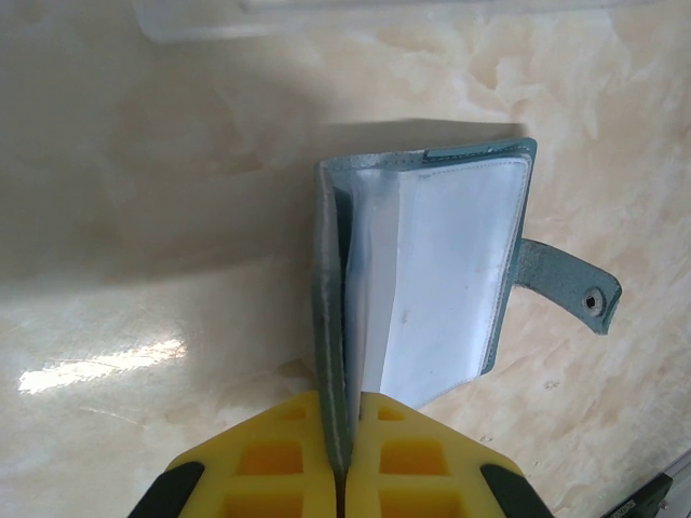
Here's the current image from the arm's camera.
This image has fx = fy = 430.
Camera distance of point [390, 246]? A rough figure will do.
116 mm
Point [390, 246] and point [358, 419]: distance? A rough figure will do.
51 mm
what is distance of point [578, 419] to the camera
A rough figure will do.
288 mm
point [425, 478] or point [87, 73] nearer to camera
point [425, 478]
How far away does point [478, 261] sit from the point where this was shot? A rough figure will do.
143 mm
